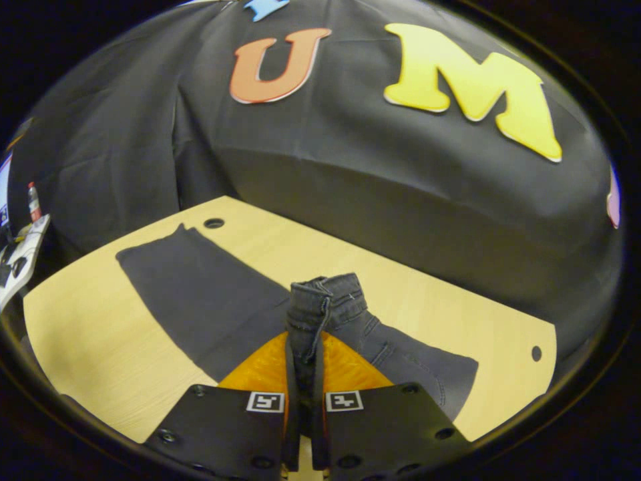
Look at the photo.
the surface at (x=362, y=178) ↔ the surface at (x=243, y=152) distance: 41.2 centimetres
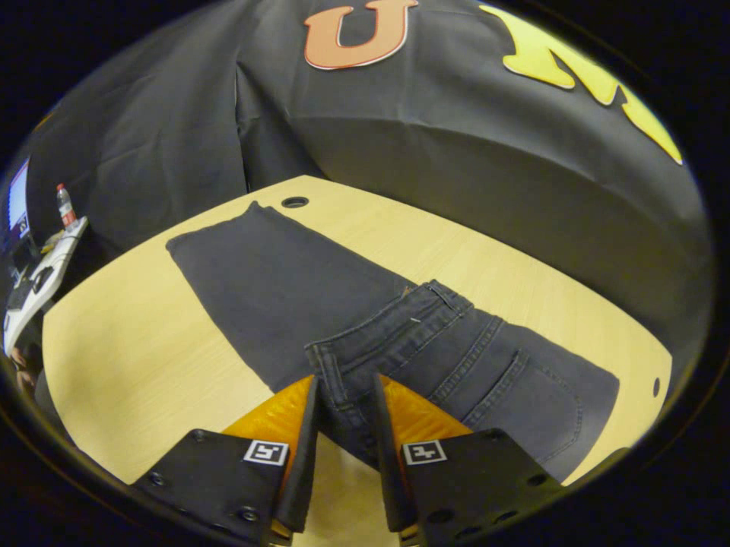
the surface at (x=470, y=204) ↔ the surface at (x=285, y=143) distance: 57.1 centimetres
